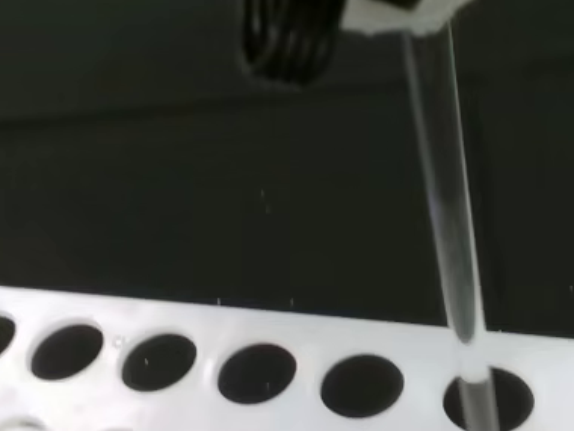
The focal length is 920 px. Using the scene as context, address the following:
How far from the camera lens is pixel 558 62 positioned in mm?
458

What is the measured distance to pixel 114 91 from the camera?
20.06 inches

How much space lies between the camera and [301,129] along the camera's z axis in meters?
0.456

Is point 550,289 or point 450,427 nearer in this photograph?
point 450,427

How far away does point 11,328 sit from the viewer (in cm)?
27.9

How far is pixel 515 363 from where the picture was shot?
227 millimetres

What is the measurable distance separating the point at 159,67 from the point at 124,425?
31.6 centimetres

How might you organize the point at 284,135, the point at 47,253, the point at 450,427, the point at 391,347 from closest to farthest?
the point at 450,427
the point at 391,347
the point at 47,253
the point at 284,135

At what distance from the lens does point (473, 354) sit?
0.231m

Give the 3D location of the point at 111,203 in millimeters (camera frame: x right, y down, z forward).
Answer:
(-84, -6, 442)

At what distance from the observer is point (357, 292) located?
0.373 m

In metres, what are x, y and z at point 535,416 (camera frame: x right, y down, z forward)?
(0.059, 0.047, 0.216)

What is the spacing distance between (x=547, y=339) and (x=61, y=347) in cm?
15.3

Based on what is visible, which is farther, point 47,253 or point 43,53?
point 43,53

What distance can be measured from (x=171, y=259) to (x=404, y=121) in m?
0.132

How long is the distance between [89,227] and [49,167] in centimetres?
5.7

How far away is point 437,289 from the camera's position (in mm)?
367

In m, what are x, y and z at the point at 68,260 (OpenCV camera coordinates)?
(-0.099, 0.021, 0.418)

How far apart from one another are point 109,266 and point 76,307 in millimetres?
141

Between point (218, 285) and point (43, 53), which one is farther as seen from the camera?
point (43, 53)

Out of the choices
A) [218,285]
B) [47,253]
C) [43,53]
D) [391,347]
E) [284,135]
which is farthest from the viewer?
[43,53]

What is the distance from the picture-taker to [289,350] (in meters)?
0.245
